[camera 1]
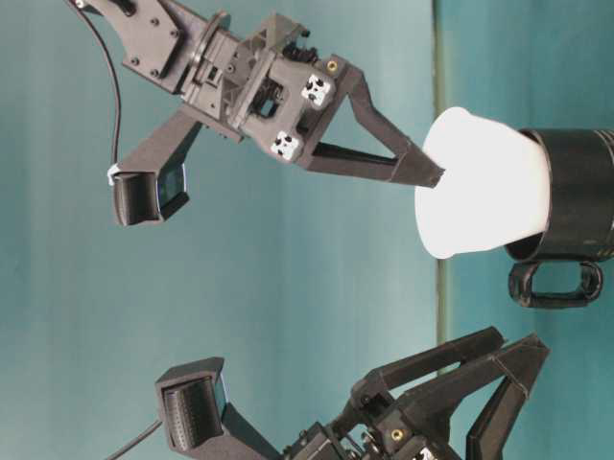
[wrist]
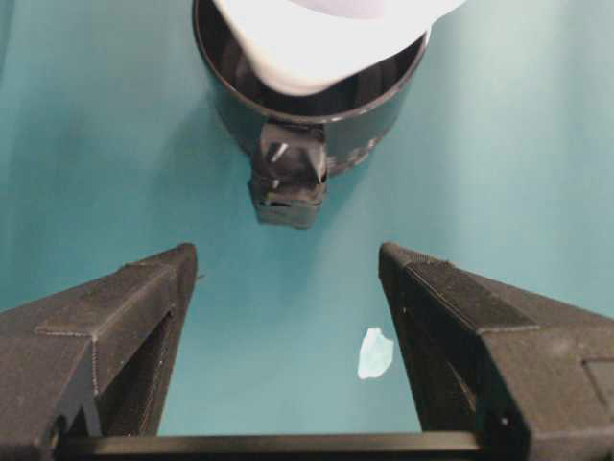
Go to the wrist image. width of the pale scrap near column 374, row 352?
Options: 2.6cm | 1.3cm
1.3cm
